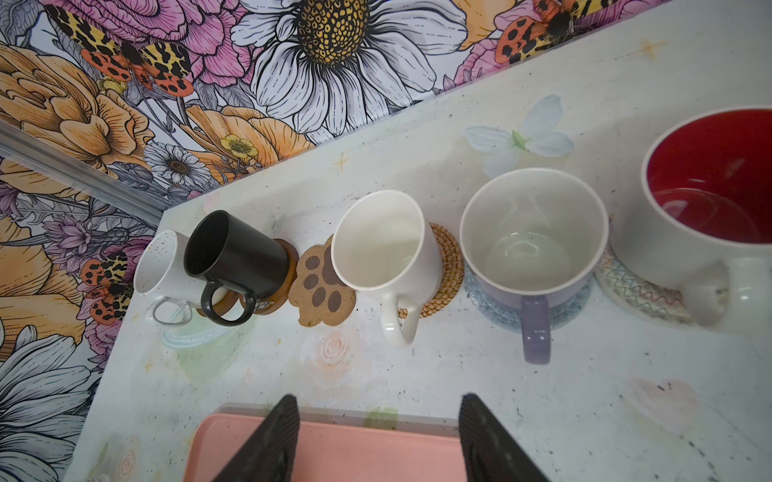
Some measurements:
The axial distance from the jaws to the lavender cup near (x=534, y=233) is 170 millimeters.
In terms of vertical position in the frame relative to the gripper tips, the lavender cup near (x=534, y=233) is further up.
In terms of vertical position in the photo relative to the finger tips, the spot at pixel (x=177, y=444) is further down.
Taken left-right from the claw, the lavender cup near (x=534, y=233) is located 148 millimeters right.
